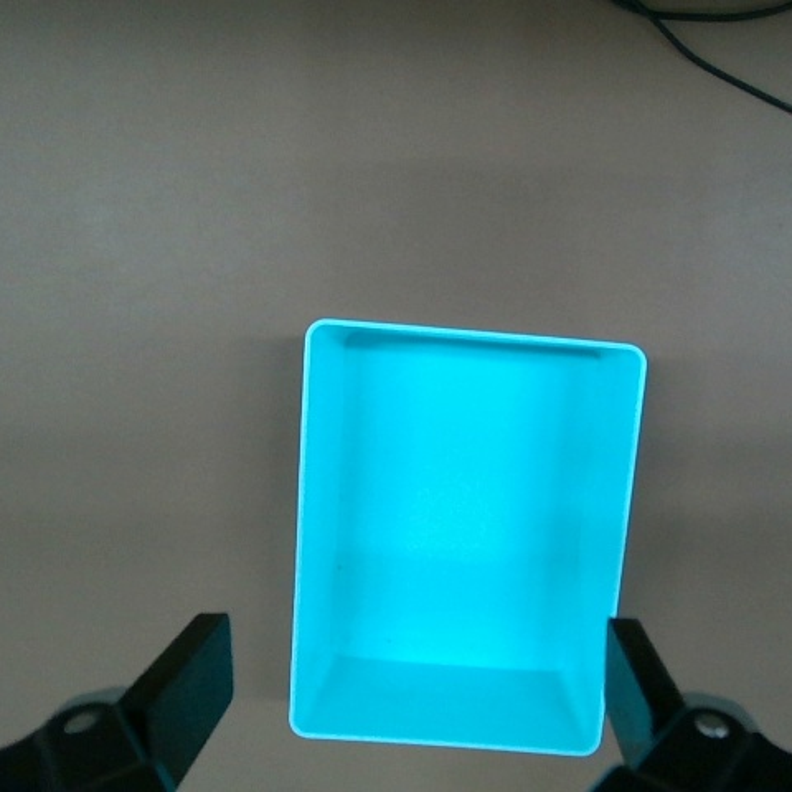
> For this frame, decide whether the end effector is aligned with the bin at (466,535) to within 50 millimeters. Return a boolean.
False
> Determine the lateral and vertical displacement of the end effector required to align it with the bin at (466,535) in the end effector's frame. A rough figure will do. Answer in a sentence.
It's 14 millimeters right and 95 millimeters down in the gripper's frame.
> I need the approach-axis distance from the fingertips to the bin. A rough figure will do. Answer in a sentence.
Ignoring sideways offset, the bin is ahead of the fingertips along the gripper's pointing direction by 354 millimeters.
